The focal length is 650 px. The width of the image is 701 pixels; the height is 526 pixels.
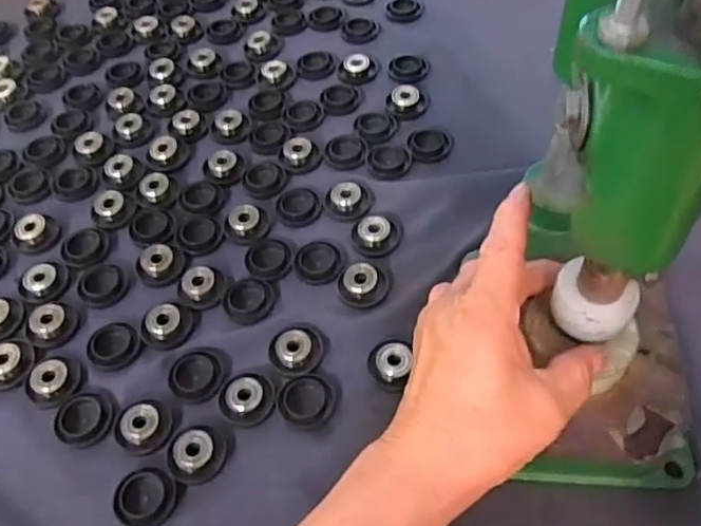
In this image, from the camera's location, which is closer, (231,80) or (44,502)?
(44,502)

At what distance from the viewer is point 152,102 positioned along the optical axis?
542 millimetres

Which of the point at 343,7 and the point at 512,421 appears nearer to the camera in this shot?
the point at 512,421

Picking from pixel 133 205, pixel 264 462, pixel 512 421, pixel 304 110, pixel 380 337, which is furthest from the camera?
pixel 304 110

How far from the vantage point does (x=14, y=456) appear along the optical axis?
37.5 cm

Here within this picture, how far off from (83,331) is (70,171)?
147 millimetres

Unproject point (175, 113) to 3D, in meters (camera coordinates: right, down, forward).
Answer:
(-0.144, -0.123, 0.535)

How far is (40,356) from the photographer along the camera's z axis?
16.05 inches

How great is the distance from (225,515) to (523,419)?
17.1 centimetres

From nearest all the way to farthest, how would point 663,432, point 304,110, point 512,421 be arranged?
1. point 512,421
2. point 663,432
3. point 304,110

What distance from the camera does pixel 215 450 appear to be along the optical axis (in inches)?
14.34

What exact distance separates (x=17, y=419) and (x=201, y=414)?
11.1cm

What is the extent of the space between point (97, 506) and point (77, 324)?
122 mm

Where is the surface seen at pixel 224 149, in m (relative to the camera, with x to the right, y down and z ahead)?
(-0.097, -0.087, 0.497)

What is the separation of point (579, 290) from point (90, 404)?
28.4 cm

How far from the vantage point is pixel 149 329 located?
0.410 meters

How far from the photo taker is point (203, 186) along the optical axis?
484mm

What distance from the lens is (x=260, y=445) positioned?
14.52 inches

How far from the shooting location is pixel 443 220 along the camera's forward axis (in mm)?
439

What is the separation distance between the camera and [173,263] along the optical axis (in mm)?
442

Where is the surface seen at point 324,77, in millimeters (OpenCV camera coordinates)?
(-22, -157, 550)

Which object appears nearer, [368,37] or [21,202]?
[21,202]

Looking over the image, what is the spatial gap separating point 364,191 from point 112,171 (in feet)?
0.631
